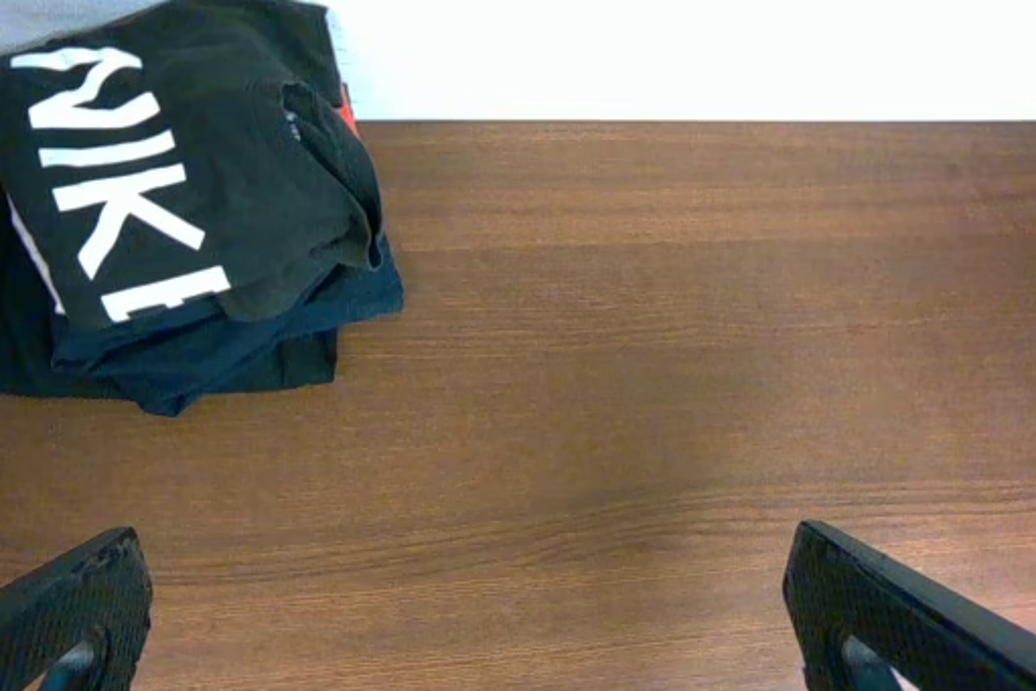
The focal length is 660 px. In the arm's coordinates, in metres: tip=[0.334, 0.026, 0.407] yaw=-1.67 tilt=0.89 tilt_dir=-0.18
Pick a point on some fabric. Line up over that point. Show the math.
Fabric: pixel (153, 120)
Where the gripper would land: (408, 616)
Error right in the image ≈ -0.189 m
Error up in the image ≈ 0.298 m
Image right, in the arm's axes = (cos(yaw), sin(yaw)) = (cos(-1.67), sin(-1.67)) = (-0.099, -0.995)
Image up, in the arm's axes = (-sin(yaw), cos(yaw)) = (0.995, -0.099)
Move = error right · image right + error up · image up = -0.189 · (-0.099, -0.995) + 0.298 · (0.995, -0.099) = (0.315, 0.159) m
Goal = tip + move = (0.334, 0.026) + (0.315, 0.159) = (0.649, 0.185) m
Distance to move = √(0.315² + 0.159²) = 0.353 m
Already lined up (within 0.02 m)? 0.353 ≥ 0.02, so no
